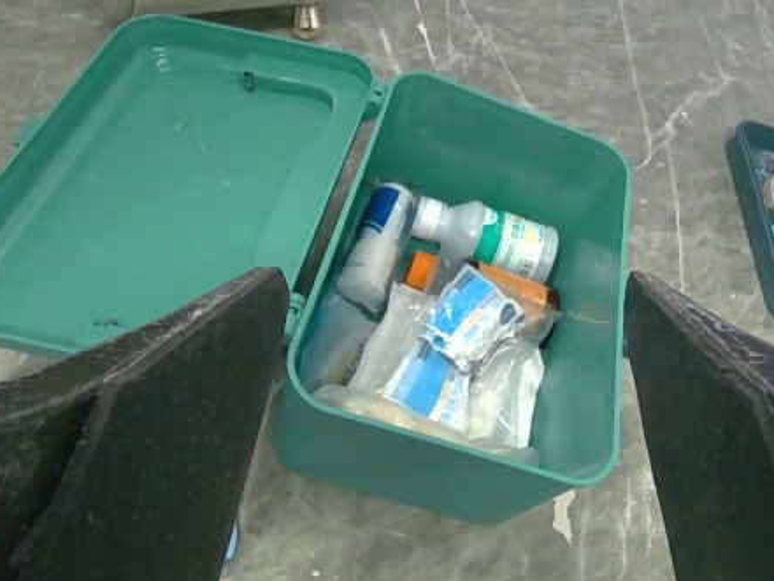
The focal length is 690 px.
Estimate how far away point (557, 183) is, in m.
0.464
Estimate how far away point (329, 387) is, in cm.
32.4
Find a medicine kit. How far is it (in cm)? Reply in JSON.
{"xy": [179, 171], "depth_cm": 36.9}
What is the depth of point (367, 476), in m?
0.350
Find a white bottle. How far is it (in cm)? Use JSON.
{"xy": [469, 230], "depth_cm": 46.1}
